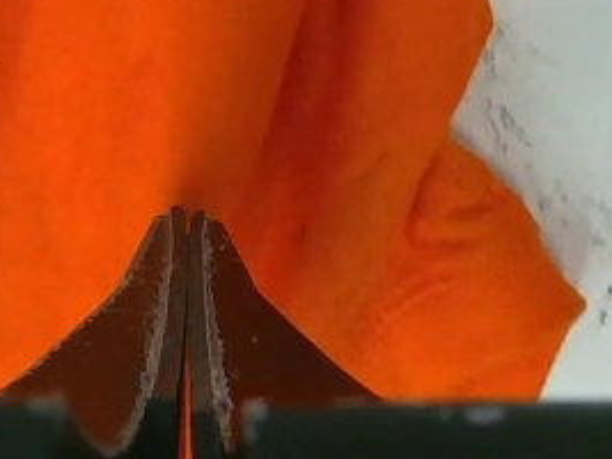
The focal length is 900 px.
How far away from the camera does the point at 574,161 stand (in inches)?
7.34

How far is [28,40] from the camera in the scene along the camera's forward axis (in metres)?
0.162

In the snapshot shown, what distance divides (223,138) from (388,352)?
0.189 ft

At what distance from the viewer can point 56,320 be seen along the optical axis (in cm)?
18.7

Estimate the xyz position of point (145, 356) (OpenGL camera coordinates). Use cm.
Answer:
(-1.6, -1.2, -9.0)

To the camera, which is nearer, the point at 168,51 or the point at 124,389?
the point at 124,389

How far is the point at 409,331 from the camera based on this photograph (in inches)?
7.31

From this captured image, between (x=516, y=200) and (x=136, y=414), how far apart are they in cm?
12.0

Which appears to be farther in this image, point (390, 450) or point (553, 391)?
point (553, 391)

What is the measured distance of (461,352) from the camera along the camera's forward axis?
0.186 meters

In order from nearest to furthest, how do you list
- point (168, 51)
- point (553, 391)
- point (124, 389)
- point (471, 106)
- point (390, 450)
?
point (390, 450), point (124, 389), point (168, 51), point (471, 106), point (553, 391)

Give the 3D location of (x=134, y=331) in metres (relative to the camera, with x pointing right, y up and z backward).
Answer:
(-0.018, -0.011, -0.096)

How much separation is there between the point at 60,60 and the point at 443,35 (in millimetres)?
70

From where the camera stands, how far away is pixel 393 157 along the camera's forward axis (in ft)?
0.530

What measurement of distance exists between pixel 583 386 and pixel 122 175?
11.1 centimetres

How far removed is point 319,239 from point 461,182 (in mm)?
29

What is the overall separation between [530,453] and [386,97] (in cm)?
12.7

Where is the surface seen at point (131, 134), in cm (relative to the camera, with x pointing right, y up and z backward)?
(-3.3, 1.8, -16.5)

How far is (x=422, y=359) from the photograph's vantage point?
188 millimetres

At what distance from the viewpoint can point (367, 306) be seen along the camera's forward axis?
179 mm

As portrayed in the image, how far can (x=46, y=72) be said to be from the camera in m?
0.164

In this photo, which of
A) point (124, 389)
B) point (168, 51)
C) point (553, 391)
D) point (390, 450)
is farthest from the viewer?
point (553, 391)
